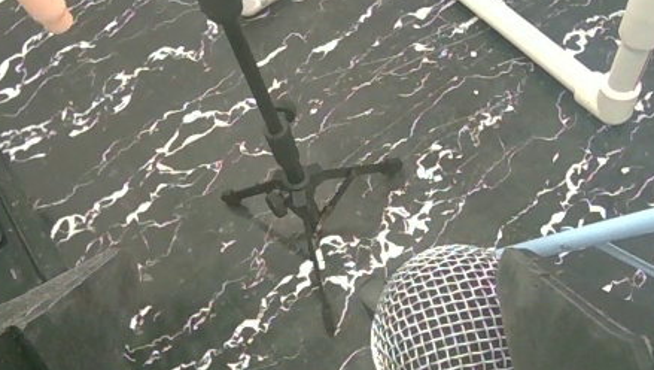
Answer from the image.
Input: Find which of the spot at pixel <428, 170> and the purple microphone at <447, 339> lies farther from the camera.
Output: the spot at pixel <428, 170>
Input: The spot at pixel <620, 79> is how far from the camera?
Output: 53.8 cm
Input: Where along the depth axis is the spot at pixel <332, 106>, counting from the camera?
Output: 65.9 cm
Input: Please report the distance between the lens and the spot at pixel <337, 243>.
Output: 58.2 cm
